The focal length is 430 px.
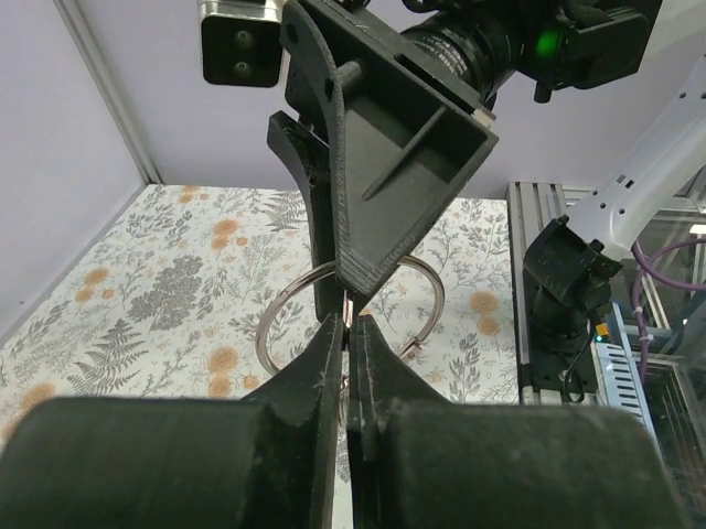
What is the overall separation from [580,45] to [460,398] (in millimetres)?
376

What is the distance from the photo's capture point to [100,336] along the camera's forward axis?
60.0cm

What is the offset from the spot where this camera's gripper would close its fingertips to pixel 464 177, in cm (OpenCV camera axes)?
(4.5, -5.3, 1.2)

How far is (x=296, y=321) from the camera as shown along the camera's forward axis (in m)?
0.591

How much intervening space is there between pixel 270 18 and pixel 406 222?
0.132 metres

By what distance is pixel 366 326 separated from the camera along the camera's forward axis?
12.6 cm

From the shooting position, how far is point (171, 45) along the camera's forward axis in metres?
0.714

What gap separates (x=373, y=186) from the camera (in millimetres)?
154

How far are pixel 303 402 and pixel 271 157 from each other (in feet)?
2.685

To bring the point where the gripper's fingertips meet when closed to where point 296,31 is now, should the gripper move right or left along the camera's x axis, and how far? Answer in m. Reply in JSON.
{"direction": "left", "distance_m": 0.020}

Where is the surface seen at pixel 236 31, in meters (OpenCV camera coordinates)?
(-0.058, -0.117, 0.207)

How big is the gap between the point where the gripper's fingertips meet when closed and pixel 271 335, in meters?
0.447

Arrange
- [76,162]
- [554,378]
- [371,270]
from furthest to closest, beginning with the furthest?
[76,162] → [554,378] → [371,270]

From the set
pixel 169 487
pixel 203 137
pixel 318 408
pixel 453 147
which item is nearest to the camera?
pixel 169 487

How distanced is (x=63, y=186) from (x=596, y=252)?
799 millimetres

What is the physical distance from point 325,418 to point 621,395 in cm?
52.5

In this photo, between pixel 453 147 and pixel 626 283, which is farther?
pixel 626 283

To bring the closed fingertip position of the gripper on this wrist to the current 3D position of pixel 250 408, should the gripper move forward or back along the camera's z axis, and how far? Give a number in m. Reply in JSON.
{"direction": "back", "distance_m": 0.115}

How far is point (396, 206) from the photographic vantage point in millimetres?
155

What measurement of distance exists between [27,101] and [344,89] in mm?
714

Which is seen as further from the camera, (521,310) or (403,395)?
(521,310)

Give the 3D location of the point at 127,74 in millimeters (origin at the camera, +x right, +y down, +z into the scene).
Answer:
(-412, -353, 764)

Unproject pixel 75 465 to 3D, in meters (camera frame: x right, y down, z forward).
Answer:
(-0.020, 0.014, 0.030)

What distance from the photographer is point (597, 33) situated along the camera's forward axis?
0.741 ft

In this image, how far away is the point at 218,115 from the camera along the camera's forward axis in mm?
792

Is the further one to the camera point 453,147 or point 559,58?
point 559,58

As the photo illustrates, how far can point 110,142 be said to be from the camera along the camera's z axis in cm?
81.1
